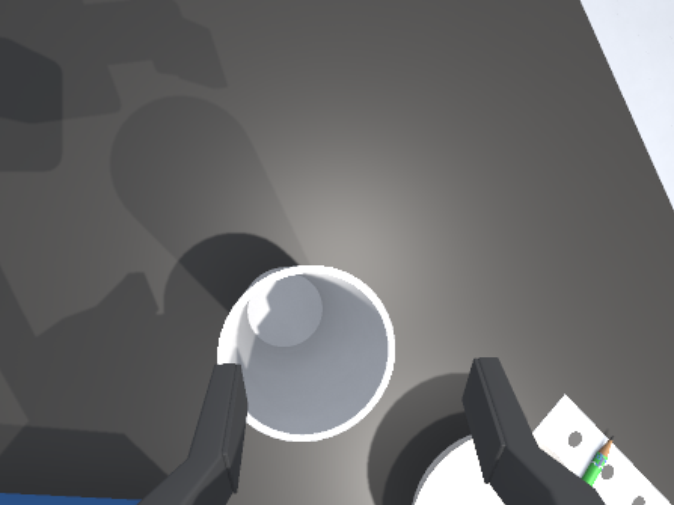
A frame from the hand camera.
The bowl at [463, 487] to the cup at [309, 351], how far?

148 mm.

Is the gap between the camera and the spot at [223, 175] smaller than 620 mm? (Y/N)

Y.

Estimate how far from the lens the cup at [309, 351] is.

271 mm.

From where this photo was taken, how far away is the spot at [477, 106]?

304 mm.

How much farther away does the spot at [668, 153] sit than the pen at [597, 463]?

853 mm.

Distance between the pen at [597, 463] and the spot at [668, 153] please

1141 mm.

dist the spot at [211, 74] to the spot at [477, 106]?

163 mm.

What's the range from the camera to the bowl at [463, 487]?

317 mm.

